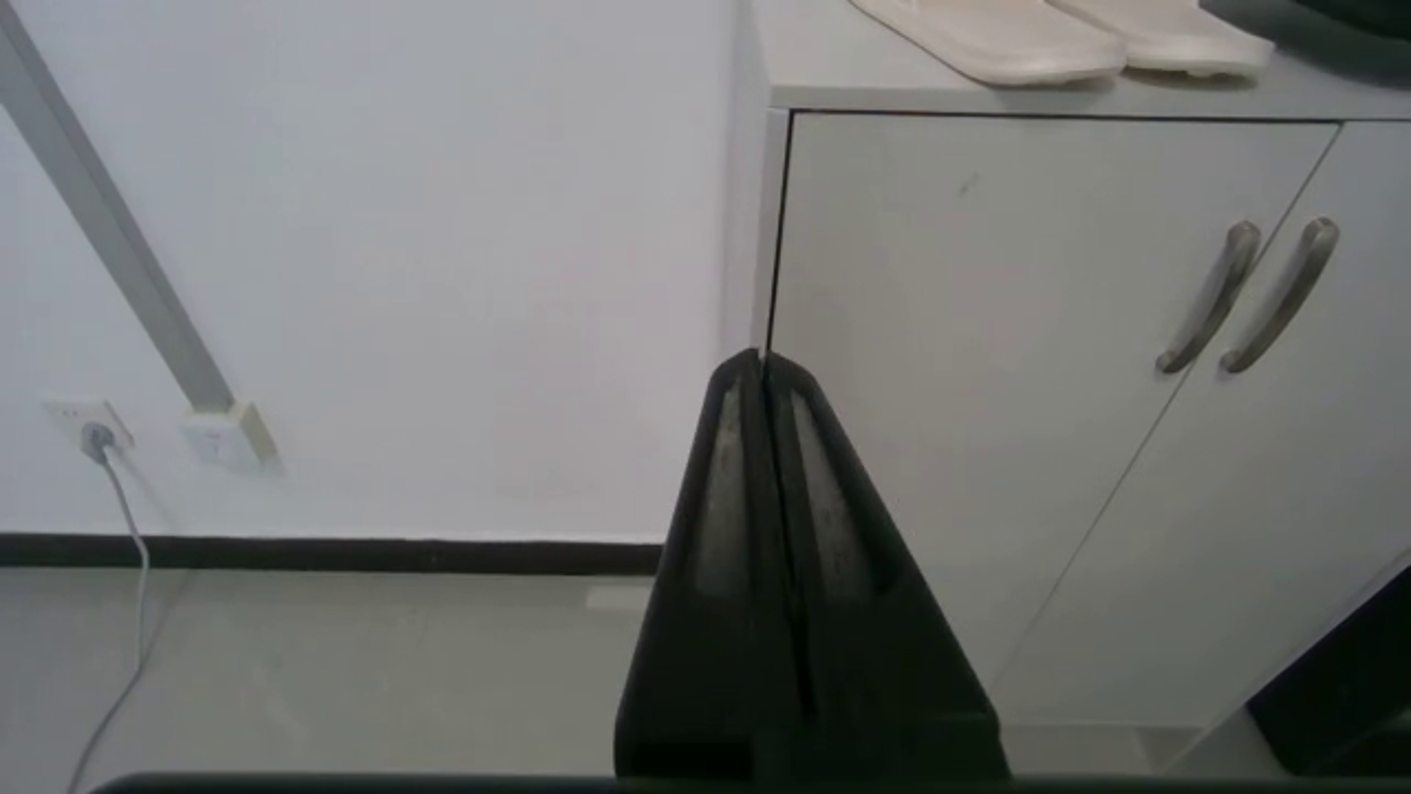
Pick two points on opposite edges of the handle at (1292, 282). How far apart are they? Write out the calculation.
True span: about 9.4 cm
Endpoints: (1235, 374), (1332, 221)
Apparent span = sqrt((1332 - 1235)^2 + (374 - 221)^2) = 181 px
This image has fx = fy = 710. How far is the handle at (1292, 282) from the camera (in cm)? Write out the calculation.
Distance from the camera = focal length * true span / apparent span = 710 * 9.4 / 181 = 36.9 cm
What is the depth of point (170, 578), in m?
0.96
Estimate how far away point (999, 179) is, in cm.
33.8
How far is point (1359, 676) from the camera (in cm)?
75.6
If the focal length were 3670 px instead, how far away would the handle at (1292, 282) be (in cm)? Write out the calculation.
Distance from the camera = focal length * true span / apparent span = 3670 * 9.4 / 181 = 190.6 cm
